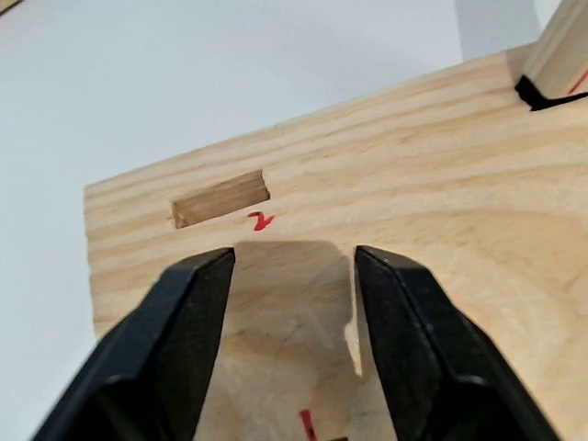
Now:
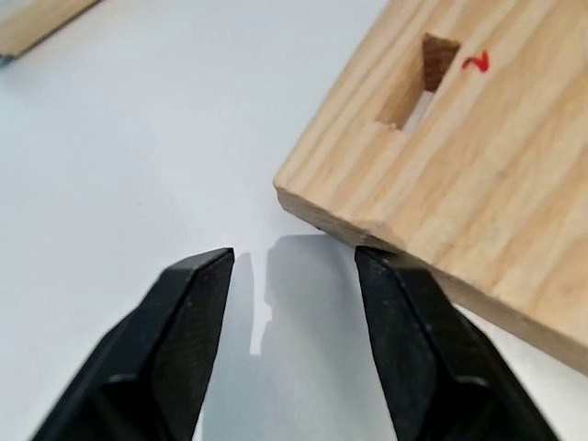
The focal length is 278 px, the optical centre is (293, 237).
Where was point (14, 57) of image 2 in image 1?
out of view
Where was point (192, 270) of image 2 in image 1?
on the gripper
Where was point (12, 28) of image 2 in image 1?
out of view
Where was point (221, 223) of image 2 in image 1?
out of view
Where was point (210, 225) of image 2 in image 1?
out of view
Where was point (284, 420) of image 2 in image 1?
out of view
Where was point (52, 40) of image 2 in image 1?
out of view
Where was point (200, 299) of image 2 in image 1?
on the gripper
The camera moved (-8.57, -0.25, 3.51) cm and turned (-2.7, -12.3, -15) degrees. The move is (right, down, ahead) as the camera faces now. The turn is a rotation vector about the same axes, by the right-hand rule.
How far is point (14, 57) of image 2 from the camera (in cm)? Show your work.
Match in image 1: out of view, so can't triangulate
Estimated depth ≈ 20.3 cm
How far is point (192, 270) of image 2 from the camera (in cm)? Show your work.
Match in image 1: it moves with the camera, so can't triangulate
Estimated depth ≈ 7.1 cm
